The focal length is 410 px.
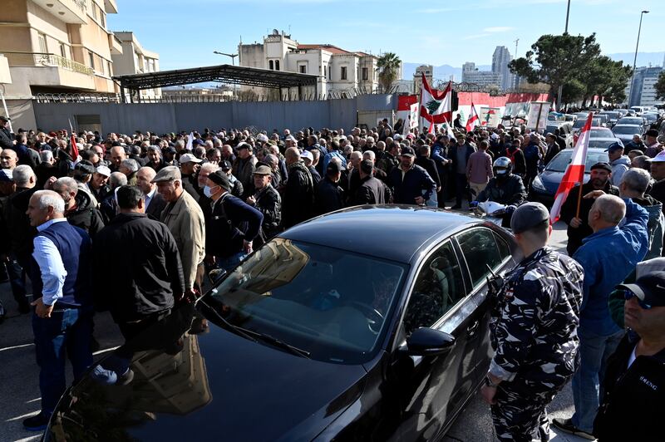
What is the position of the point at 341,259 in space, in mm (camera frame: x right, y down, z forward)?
(62, 274, 2936)

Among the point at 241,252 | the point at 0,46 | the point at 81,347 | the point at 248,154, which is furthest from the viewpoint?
the point at 0,46

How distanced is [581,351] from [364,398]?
2.07m

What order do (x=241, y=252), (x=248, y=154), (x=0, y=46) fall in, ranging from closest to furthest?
(x=241, y=252) → (x=248, y=154) → (x=0, y=46)

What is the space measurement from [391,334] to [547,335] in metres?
0.90

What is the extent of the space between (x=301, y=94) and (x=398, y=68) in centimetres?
4483

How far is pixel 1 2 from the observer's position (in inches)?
931

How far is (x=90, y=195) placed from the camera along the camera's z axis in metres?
4.70

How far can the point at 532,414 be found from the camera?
101 inches

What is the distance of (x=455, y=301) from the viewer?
3059mm

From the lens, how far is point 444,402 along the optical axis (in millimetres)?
2836

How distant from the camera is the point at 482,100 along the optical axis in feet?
105

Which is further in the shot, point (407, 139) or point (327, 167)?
point (407, 139)

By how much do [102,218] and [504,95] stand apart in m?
42.0

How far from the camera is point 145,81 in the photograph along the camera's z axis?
25078 millimetres

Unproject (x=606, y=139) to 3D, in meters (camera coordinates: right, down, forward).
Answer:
(9.35, -2.80, 14.14)

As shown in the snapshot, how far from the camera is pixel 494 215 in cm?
538

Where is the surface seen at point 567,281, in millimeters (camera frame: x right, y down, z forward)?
(1383, 355, 2439)

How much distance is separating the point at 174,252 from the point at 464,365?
2.57 metres

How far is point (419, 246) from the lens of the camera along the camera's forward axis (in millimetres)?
2924

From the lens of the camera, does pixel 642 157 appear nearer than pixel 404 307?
No

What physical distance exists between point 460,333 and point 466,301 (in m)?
0.29

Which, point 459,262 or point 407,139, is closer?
point 459,262
